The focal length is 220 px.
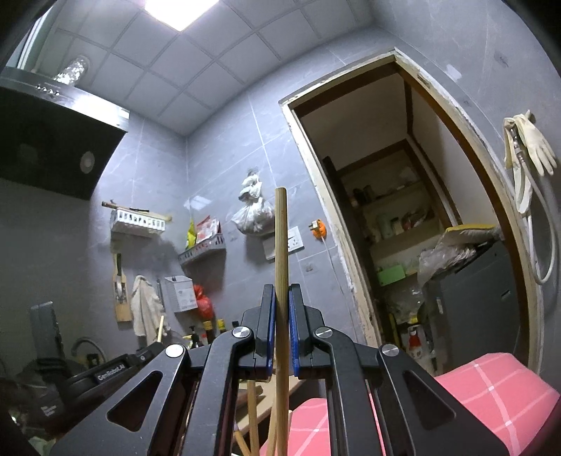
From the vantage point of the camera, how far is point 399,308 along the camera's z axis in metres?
1.639

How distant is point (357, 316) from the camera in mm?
688

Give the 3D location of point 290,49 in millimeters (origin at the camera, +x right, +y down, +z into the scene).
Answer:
(73, -1129, 959)

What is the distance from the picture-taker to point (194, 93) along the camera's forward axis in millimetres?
1107

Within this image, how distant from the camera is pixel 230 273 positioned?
0.987 metres

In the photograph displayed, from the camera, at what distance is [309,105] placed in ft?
3.370

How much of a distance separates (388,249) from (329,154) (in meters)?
1.086

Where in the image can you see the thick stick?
(281, 253)

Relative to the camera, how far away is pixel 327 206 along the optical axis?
2.680 feet

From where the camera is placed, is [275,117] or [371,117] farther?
[371,117]

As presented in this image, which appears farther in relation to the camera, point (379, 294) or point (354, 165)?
point (354, 165)

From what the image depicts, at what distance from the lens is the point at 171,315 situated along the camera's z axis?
859mm

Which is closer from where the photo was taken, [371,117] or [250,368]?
[250,368]

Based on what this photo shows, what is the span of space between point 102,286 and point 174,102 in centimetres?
118.6

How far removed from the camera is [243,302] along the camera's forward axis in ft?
3.038

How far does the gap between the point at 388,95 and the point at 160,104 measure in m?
1.679

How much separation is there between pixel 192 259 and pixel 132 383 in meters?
1.019

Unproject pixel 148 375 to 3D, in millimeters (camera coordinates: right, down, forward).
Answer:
(-44, 47, 51)
